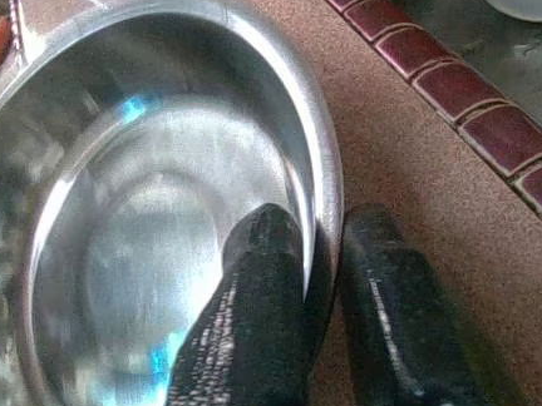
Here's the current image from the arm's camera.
how far away is pixel x=180, y=364 from the camera in this shot
(Unit: cm) Just the number. 6.3
Estimate the camera's range to pixel x=435, y=138. (Unit: cm) Just the number. 12.8
what depth is pixel x=20, y=44 at
(Unit: cm) Just the number. 33.7
